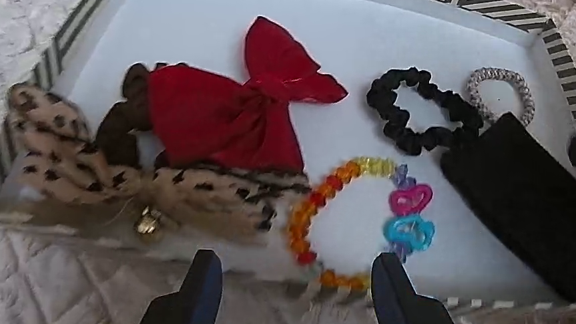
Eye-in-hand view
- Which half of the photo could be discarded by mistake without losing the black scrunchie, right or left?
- left
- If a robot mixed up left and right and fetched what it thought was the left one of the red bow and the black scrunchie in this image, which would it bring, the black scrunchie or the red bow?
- the black scrunchie
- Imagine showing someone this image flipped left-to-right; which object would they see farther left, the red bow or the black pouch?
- the black pouch
